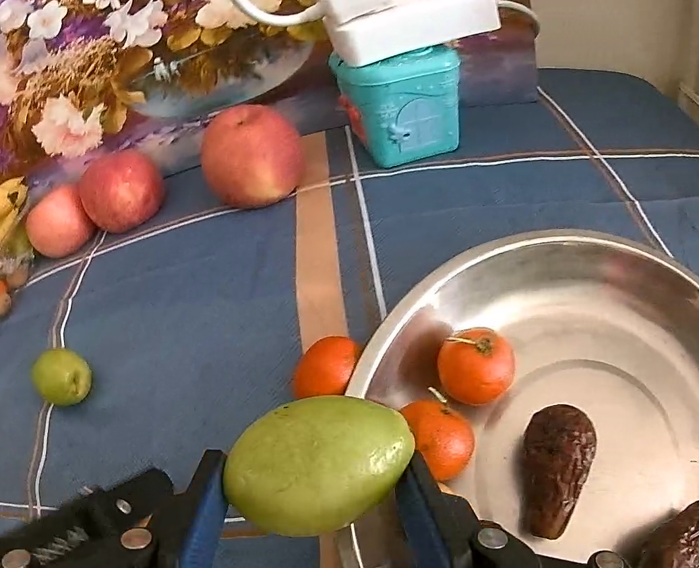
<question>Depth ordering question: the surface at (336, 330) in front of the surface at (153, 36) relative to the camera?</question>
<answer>Yes</answer>
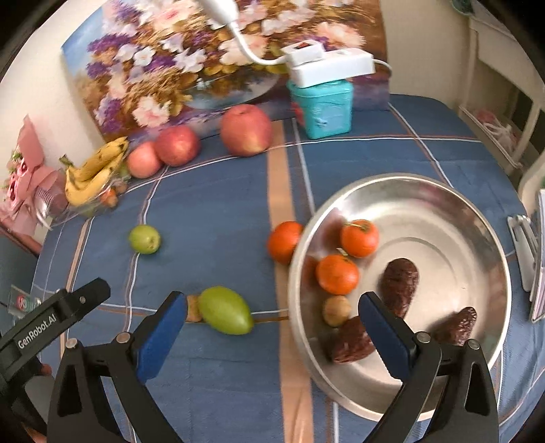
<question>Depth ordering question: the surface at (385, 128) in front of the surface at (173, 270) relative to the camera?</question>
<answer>No</answer>
